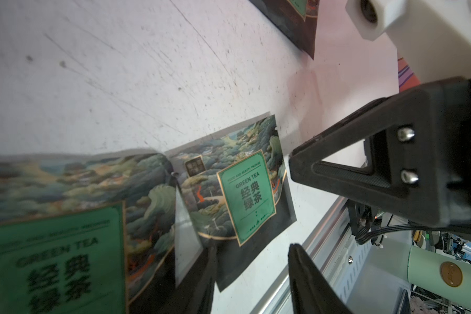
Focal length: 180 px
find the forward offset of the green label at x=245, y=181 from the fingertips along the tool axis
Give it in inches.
Looks like 1.4 inches.
